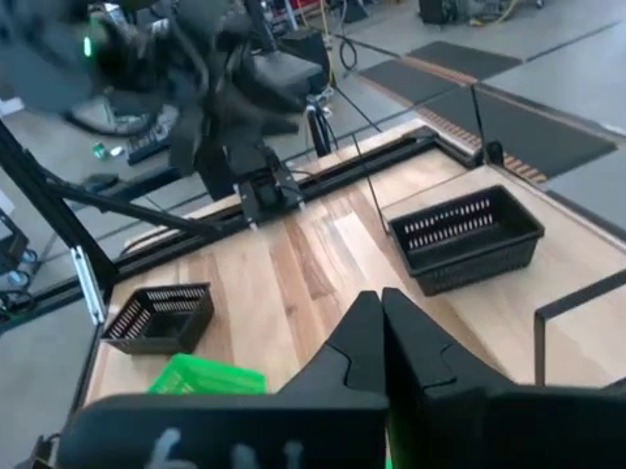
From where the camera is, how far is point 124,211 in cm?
82.6

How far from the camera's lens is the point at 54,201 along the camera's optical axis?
2.500 ft

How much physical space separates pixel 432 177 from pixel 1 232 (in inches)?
146.80

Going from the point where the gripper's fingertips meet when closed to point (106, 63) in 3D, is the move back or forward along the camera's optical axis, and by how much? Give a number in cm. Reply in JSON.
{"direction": "forward", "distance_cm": 21.7}

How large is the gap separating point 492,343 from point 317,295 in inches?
10.98

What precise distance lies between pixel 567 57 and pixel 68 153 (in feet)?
13.821

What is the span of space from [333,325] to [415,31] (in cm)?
527.0

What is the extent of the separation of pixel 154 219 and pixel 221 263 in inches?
6.47

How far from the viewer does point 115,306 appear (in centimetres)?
81.2

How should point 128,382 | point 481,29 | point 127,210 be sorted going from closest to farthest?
point 128,382 < point 127,210 < point 481,29

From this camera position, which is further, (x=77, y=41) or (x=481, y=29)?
(x=481, y=29)

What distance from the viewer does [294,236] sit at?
80.1 cm

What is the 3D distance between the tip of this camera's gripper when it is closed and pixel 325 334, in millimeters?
483

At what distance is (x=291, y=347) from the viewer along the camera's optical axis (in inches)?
22.75

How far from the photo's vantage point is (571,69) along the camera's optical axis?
2.941 meters

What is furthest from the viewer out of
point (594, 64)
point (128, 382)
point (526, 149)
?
point (594, 64)

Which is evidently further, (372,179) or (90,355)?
(372,179)

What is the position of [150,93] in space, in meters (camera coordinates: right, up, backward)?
(-0.142, 0.124, -0.378)

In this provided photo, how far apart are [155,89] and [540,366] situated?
15.34 inches

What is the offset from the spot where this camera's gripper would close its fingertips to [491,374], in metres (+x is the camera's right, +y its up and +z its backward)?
(0.011, -0.002, 0.047)

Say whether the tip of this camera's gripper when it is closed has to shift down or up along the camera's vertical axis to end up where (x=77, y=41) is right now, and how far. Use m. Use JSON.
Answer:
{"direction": "up", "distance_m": 0.153}

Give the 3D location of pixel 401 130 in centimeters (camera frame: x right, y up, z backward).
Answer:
(20.9, 24.6, -99.7)

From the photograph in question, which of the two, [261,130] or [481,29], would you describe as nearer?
[261,130]

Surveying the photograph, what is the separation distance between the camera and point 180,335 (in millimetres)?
618

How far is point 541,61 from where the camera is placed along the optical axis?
3236 millimetres

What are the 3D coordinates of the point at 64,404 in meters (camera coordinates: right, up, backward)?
(-1.181, -0.811, -2.052)

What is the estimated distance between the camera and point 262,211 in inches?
34.32
